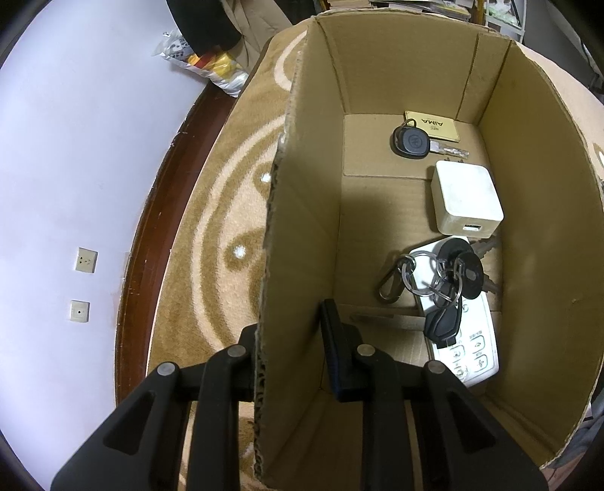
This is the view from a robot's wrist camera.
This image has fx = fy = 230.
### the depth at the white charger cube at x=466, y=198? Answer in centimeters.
11.6

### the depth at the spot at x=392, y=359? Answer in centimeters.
7.1

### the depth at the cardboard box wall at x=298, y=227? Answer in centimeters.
8.9

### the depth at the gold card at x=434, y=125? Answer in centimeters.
15.9

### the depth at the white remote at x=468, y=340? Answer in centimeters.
11.3

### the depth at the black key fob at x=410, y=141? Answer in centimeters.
15.7

